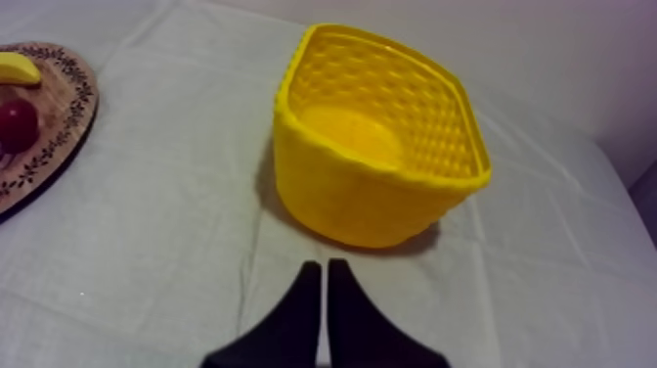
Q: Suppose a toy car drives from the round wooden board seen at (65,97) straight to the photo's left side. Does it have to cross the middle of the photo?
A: No
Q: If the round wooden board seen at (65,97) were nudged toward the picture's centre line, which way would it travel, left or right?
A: Right
